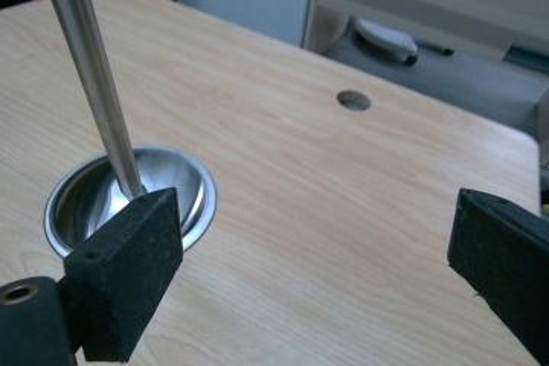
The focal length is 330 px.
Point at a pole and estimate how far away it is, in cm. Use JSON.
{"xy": [96, 84], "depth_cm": 21.2}
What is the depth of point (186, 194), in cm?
31.8
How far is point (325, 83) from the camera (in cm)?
48.7
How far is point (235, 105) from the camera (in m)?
0.425
